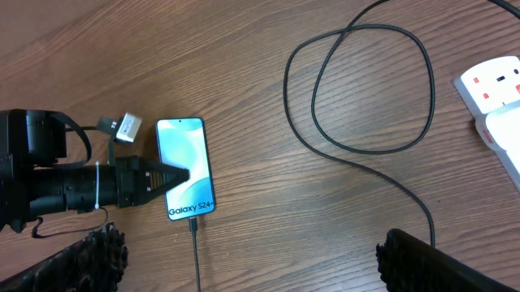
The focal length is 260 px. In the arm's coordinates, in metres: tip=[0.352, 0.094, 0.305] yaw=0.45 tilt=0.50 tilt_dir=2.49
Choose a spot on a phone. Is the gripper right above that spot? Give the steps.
Phone: pixel (181, 133)
Where the gripper would land: (308, 170)
Gap right in the image ≈ -0.207 m
Gap up in the image ≈ 0.058 m
Image right, in the arm's axes = (cos(yaw), sin(yaw)) = (cos(0.45), sin(0.45)) = (0.900, 0.435)
Image up, in the arm's axes = (-sin(yaw), cos(yaw)) = (-0.435, 0.900)
Move = gap right × image right + gap up × image up = -0.207 × (0.900, 0.435) + 0.058 × (-0.435, 0.900) = (-0.212, -0.038) m
Target = tip + move = (0.352, 0.094) + (-0.212, -0.038) = (0.140, 0.056) m
Length of the move = √((-0.212)² + (-0.038)²) = 0.215 m
Lined up (within 0.02 m)? 0.215 ≥ 0.02, so no
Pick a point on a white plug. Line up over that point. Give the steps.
White plug: pixel (488, 84)
Where the gripper would land: (308, 170)
Gap right in the image ≈ 0.218 m
Gap up in the image ≈ 0.113 m
Image right, in the arm's axes = (cos(yaw), sin(yaw)) = (cos(0.45), sin(0.45)) = (0.900, 0.435)
Image up, in the arm's axes = (-sin(yaw), cos(yaw)) = (-0.435, 0.900)
Move = gap right × image right + gap up × image up = 0.218 × (0.900, 0.435) + 0.113 × (-0.435, 0.900) = (0.147, 0.197) m
Target = tip + move = (0.352, 0.094) + (0.147, 0.197) = (0.499, 0.291) m
Length of the move = √(0.147² + 0.197²) = 0.246 m
Already lined up (within 0.02 m)? 0.246 ≥ 0.02, so no
